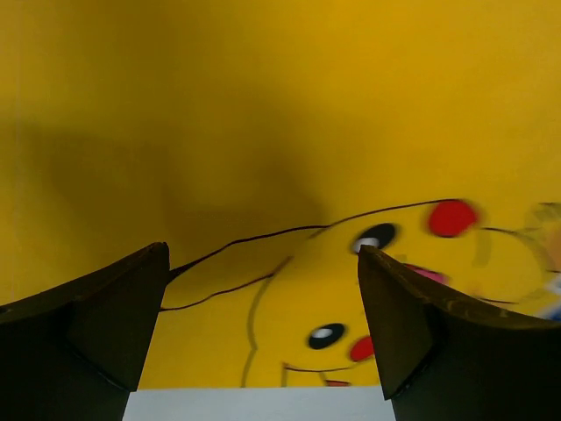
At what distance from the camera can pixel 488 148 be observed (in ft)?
0.594

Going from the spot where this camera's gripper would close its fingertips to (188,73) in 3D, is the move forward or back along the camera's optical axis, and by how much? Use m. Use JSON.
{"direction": "back", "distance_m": 0.022}

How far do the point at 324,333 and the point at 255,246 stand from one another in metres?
0.103

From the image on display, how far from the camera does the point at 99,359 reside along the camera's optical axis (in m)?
0.092

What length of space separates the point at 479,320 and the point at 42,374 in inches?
3.50

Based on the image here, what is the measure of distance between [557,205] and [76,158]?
0.917 ft

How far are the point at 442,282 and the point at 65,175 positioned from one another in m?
0.237

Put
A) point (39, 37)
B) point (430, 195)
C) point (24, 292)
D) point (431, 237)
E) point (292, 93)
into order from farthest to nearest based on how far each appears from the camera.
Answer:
point (431, 237) > point (430, 195) > point (24, 292) > point (292, 93) > point (39, 37)

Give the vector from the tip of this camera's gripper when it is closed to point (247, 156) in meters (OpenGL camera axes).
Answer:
(-0.006, 0.042, -0.002)

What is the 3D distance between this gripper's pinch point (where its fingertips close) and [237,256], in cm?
3.8

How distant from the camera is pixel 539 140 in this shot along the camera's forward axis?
0.186 m

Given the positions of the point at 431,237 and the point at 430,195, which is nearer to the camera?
the point at 430,195

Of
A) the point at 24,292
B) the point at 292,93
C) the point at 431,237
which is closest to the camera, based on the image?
the point at 292,93

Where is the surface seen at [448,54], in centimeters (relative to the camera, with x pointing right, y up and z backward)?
(7.5, 6.8, -14.6)

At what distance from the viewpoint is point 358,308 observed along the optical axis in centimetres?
23.7

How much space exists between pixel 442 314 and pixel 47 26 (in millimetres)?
141

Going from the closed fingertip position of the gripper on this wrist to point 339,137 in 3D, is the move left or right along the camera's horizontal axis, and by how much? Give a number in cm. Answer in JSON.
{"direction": "right", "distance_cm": 3.5}

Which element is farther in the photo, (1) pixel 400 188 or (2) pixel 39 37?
(1) pixel 400 188

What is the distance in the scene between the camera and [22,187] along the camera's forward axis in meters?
0.137

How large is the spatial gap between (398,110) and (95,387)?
15.4 cm

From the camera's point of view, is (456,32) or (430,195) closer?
(456,32)

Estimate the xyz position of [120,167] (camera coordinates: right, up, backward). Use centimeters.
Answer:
(-6.3, 1.9, -14.1)

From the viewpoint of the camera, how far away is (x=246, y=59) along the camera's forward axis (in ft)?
0.424

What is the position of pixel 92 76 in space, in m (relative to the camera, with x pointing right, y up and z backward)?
(-0.064, 0.048, -0.121)

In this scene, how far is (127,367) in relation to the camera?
110 millimetres

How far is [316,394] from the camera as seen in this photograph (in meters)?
0.298

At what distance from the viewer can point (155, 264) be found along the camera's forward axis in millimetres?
134
